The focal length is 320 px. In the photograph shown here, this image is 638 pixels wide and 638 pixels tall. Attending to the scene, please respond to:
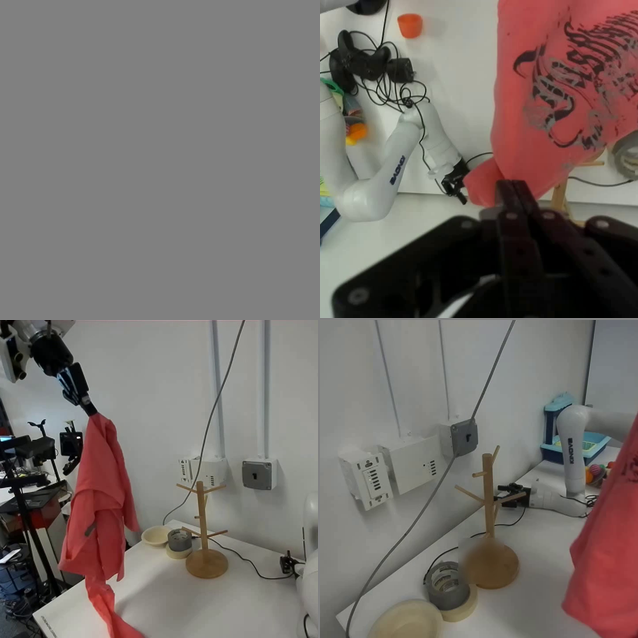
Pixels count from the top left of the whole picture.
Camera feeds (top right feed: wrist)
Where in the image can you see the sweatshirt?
[577,79]

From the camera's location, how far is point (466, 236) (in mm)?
113

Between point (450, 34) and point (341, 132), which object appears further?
point (450, 34)

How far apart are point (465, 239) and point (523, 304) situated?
0.040 meters

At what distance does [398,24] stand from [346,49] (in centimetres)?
18.4

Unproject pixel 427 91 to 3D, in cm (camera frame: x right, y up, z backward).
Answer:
(-14.6, 19.0, -90.8)

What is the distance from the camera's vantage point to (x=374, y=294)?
85 millimetres

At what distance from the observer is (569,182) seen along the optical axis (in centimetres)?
93.4

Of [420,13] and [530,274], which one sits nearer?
[530,274]

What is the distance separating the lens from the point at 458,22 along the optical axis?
2.521ft

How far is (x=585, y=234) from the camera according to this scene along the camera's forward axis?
120 mm

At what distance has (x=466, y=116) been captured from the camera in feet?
3.011

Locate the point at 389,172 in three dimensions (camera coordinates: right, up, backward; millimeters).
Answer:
(-200, -30, -709)

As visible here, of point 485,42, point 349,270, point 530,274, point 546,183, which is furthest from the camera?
point 349,270

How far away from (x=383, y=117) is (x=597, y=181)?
0.656 meters

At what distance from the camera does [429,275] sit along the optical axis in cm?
9.9

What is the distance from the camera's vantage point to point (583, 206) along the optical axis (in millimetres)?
953

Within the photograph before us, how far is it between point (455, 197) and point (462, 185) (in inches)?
5.05
